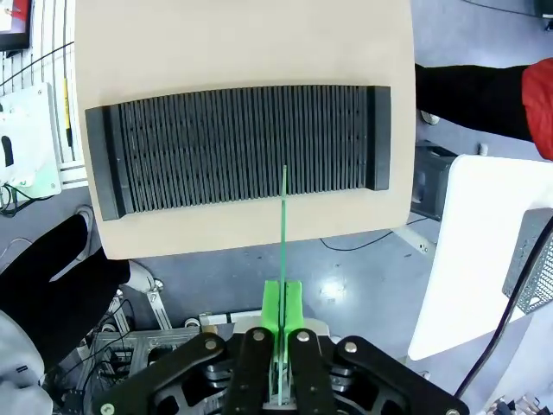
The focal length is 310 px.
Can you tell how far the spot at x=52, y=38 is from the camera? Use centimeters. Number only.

45.6

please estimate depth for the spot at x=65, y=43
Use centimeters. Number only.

46.6

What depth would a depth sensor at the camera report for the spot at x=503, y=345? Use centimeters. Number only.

269.0

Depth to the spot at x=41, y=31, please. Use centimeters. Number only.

44.3

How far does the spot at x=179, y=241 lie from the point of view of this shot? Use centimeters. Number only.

52.1

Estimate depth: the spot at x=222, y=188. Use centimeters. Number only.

48.6

